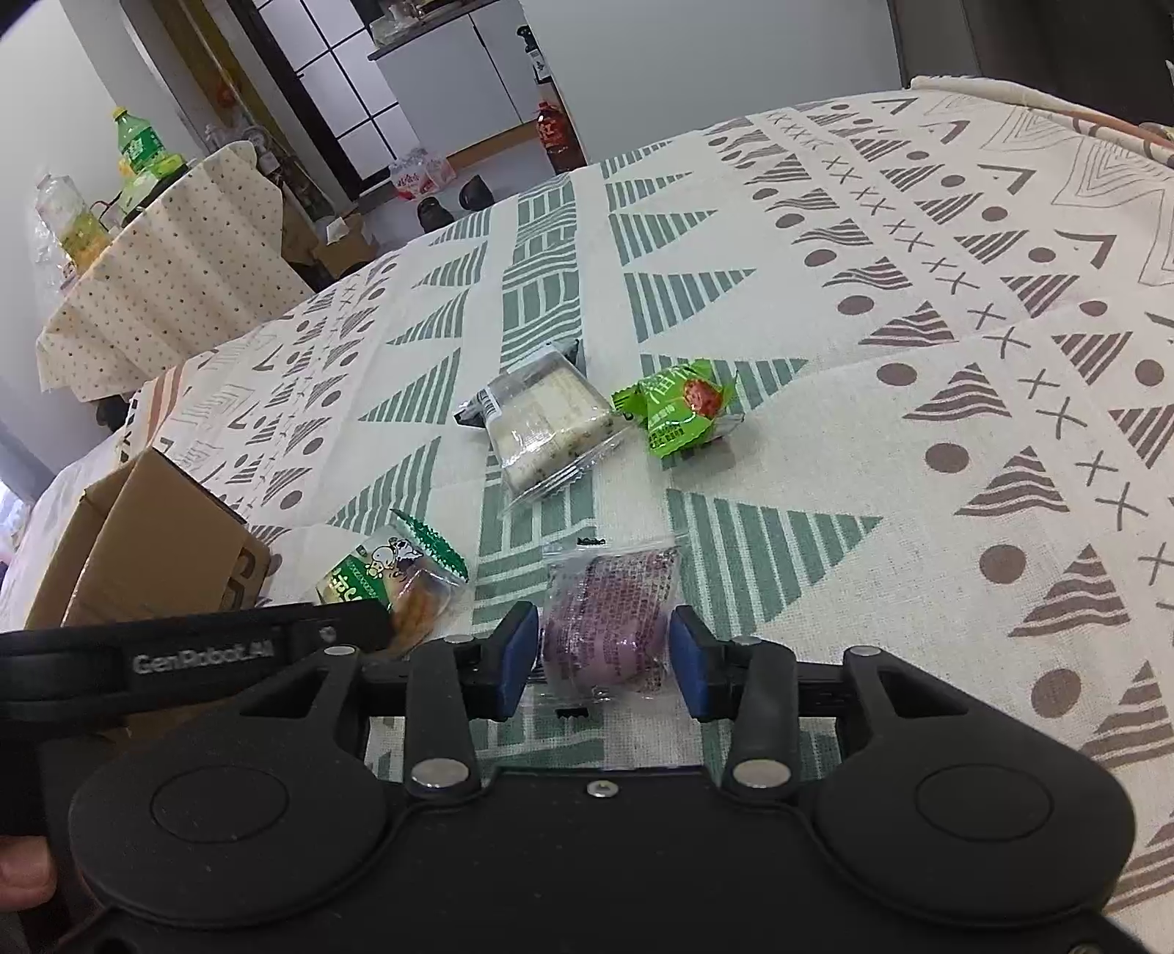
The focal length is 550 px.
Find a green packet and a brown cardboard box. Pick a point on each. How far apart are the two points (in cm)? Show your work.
Green packet: at (679, 402), depth ≈ 19.6 cm
Brown cardboard box: at (148, 544), depth ≈ 18.8 cm
Offset across the image ≈ 24.5 cm
Depth offset = 19.6 − 18.8 = 0.8 cm
Distance = √(offset across the image² + depth offset²) = √(24.5² + 0.8²) = 24.5 cm
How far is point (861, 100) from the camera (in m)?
0.369
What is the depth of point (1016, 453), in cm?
15.6
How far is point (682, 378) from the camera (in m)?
0.202
